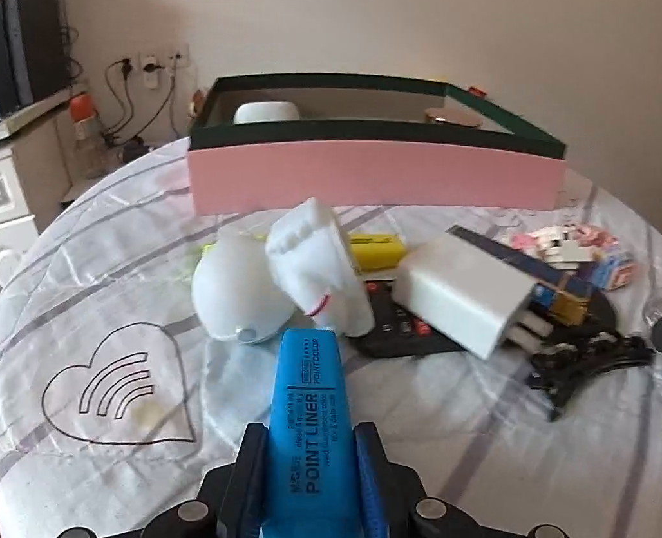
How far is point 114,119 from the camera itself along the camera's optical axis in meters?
1.164

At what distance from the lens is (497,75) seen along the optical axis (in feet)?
4.332

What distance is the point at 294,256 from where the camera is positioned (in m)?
0.143

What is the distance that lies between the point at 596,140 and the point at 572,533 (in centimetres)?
200.6

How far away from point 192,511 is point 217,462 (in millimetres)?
49

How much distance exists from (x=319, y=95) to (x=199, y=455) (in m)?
0.413

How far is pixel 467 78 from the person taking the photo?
1316mm

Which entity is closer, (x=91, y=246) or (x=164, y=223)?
(x=91, y=246)

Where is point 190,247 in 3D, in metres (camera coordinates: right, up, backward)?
(-0.078, 0.014, -0.214)

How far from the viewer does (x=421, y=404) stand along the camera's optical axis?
0.447 feet

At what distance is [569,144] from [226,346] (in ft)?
6.200

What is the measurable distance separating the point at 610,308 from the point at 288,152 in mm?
208

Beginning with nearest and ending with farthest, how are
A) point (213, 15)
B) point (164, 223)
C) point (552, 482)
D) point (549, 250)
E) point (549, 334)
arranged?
1. point (552, 482)
2. point (549, 334)
3. point (549, 250)
4. point (164, 223)
5. point (213, 15)

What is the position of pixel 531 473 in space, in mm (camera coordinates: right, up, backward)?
(72, -67, -112)

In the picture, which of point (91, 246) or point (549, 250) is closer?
point (549, 250)

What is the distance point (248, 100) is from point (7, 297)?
330 millimetres

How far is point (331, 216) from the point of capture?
14.9 cm

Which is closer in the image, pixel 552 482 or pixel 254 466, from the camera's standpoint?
pixel 254 466

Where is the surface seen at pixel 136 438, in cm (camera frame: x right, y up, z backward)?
(-6.7, -5.6, -11.6)

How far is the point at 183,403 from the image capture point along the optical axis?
0.129 metres

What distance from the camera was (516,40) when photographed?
1.236m

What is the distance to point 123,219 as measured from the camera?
23.9cm

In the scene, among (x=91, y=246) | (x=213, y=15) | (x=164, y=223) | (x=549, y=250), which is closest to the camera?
(x=549, y=250)
